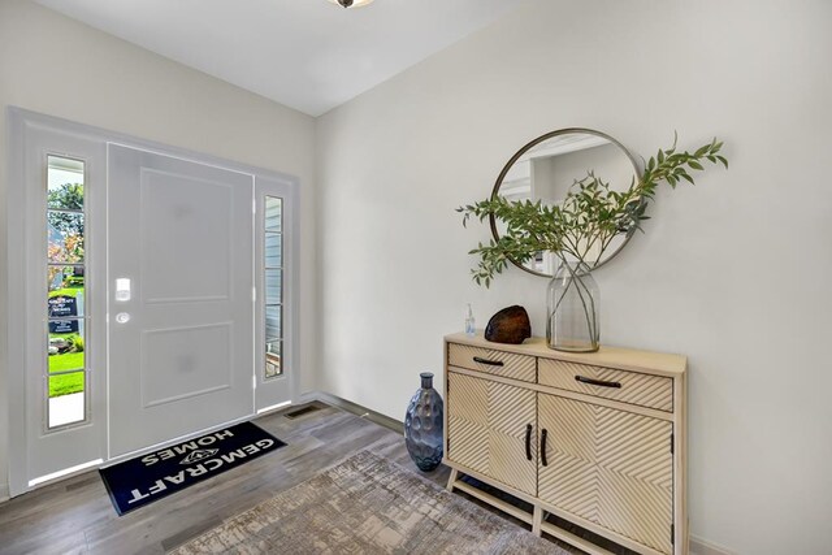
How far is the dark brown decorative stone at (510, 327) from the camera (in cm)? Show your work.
Edge pixels: (484, 330), (531, 330)
Physical size: about 25.0 cm
Size in pixels = 531 - 484 = 47 px
Focal length: about 340 px
Distance from the camera = focal length * physical size / size in pixels = 340 * 25.0 / 47 = 180.9 cm
